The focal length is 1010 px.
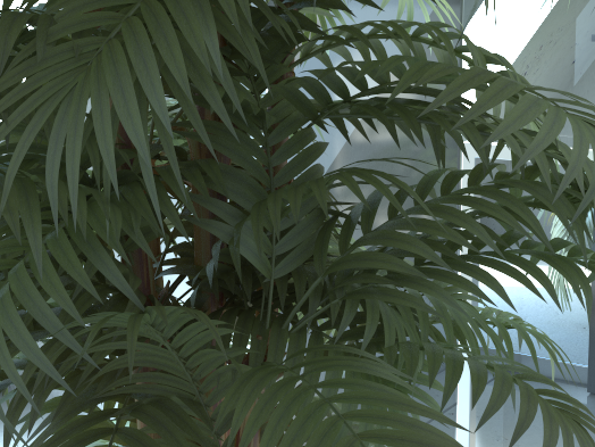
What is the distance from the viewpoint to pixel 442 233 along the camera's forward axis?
81 cm

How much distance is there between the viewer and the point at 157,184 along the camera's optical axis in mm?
818

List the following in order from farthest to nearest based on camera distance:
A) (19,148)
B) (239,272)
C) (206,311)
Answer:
(206,311) > (239,272) > (19,148)

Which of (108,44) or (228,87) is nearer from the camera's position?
(108,44)

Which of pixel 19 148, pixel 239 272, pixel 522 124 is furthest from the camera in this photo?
pixel 239 272

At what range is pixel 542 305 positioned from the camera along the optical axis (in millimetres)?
2045

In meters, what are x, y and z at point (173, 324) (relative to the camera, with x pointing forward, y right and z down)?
(0.80, -0.09, 0.08)

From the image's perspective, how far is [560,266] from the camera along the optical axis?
87 cm

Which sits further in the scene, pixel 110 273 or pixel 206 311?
pixel 206 311

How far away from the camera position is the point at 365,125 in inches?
88.0

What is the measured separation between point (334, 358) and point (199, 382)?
0.19 meters

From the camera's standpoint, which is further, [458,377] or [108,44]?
[458,377]

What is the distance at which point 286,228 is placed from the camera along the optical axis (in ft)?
2.89

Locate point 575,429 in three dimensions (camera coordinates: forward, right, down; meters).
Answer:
(0.77, 0.21, 0.16)

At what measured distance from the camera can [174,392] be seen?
2.91ft

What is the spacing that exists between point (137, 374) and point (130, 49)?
12.3 inches

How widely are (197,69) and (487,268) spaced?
1473mm

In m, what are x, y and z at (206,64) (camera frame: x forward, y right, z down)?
(0.67, -0.06, -0.11)

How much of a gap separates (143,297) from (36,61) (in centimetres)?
29

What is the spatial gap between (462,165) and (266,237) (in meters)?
1.15

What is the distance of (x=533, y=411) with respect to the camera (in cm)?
76

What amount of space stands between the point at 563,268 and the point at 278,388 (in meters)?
0.29

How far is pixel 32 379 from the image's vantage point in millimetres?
927
